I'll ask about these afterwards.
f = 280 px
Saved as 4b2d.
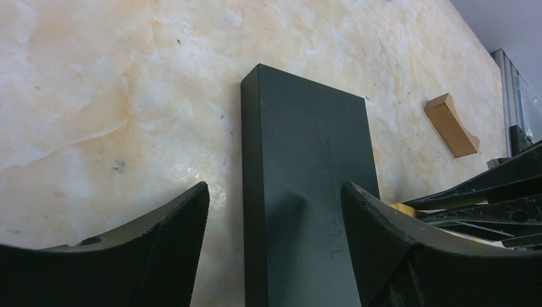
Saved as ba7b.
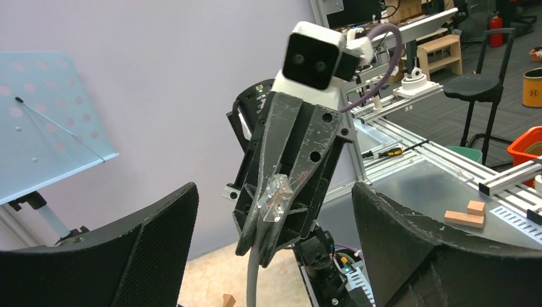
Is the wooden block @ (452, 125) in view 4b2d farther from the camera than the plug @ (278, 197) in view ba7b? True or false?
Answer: true
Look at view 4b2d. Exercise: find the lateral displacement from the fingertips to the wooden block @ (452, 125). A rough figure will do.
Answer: 21 cm to the right
